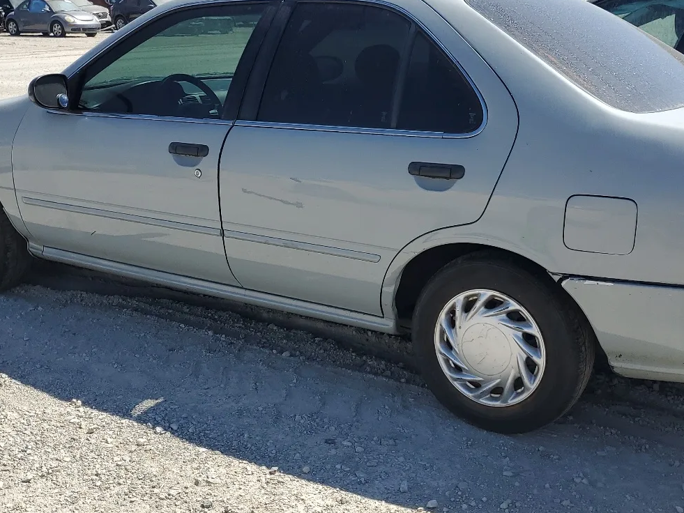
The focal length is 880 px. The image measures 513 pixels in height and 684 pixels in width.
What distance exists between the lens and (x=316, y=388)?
152 inches

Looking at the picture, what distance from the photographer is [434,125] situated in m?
3.34

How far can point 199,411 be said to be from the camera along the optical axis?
146 inches

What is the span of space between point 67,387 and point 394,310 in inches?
59.3

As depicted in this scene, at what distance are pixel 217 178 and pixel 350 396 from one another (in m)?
1.11

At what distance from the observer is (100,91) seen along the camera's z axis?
4437mm

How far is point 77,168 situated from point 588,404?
8.77 ft

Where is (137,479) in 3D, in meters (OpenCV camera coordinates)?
(-0.74, 0.80, 3.23)

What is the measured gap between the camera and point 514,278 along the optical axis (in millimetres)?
3177

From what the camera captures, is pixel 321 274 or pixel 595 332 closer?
pixel 595 332

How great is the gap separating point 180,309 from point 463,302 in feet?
6.47

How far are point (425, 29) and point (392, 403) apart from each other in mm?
1545

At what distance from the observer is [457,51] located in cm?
331

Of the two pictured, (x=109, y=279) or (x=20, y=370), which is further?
(x=109, y=279)

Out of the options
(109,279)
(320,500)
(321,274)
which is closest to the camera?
(320,500)

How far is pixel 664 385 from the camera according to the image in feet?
12.4

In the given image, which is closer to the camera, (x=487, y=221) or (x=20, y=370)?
(x=487, y=221)

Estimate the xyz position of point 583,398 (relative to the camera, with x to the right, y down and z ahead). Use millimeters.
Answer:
(1030, 604, 3691)

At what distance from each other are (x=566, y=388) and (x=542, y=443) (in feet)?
0.97

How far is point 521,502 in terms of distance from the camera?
301cm

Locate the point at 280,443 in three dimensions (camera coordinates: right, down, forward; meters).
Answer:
(-0.24, 0.73, 3.44)

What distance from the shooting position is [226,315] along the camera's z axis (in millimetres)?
4701

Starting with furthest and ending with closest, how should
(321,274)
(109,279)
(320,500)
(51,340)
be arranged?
(109,279) → (51,340) → (321,274) → (320,500)
